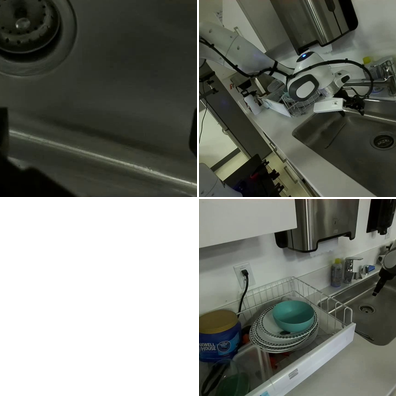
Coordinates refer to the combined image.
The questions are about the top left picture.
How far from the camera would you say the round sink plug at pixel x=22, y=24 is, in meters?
0.348 m
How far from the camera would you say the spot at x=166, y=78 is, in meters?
0.388 m
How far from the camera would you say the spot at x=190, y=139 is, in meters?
0.173 m
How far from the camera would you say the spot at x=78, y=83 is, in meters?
0.385 m
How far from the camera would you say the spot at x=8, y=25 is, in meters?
0.344 m
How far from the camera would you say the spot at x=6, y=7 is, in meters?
0.330 m
